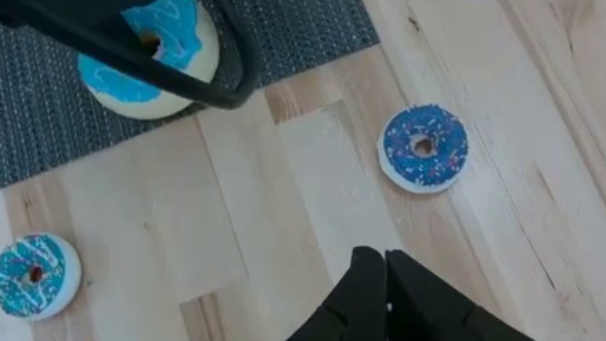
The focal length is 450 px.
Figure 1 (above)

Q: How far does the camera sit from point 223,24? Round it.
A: 30 cm
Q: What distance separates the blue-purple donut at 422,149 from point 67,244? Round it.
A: 21 cm
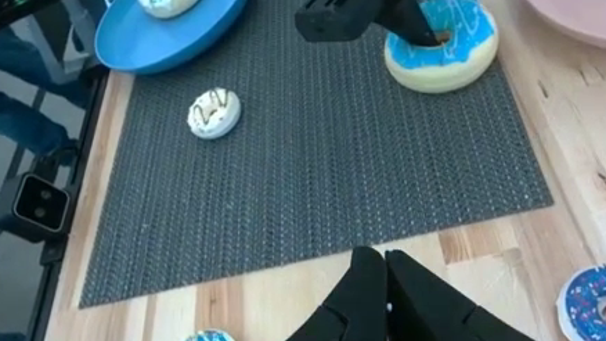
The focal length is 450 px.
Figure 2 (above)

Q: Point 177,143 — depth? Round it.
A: 42 cm
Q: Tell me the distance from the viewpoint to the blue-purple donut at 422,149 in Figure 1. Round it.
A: 24 cm
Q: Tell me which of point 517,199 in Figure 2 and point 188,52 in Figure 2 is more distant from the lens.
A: Point 188,52 in Figure 2
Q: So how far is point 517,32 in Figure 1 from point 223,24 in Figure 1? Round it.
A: 18 cm
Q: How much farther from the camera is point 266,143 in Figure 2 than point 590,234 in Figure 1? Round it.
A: 15 cm
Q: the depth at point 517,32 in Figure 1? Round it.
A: 26 cm
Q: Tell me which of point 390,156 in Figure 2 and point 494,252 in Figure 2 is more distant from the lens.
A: Point 390,156 in Figure 2
